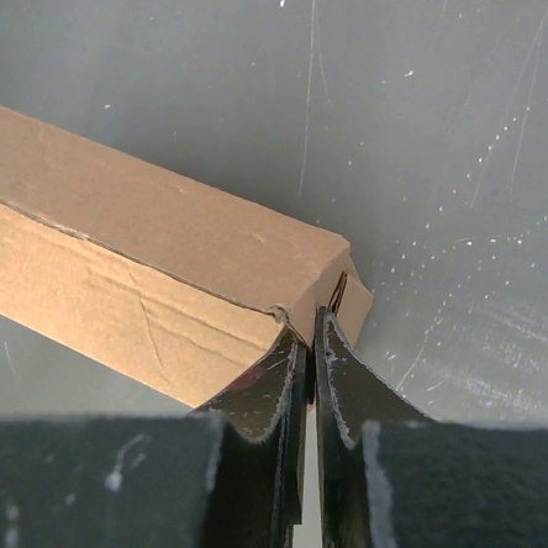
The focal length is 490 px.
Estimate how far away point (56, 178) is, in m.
0.190
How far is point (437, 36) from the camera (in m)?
0.347
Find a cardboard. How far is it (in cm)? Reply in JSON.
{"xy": [166, 277], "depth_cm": 16.1}
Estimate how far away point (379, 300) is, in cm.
34.2
